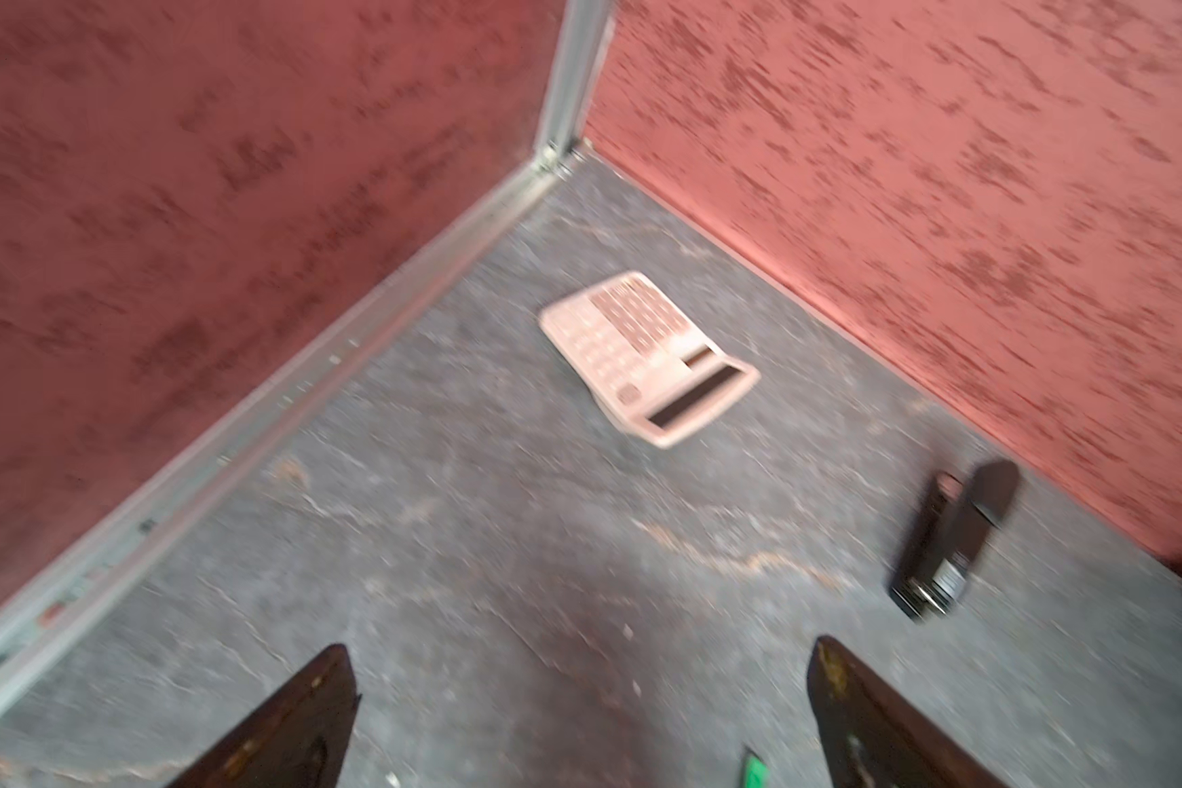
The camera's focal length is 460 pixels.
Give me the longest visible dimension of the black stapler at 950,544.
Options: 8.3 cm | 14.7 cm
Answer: 14.7 cm
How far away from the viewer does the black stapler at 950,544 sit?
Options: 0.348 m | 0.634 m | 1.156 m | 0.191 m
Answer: 0.348 m
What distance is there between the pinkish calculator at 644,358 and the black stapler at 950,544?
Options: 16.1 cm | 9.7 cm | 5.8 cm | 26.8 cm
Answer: 26.8 cm
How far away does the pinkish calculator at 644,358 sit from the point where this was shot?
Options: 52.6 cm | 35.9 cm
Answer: 35.9 cm
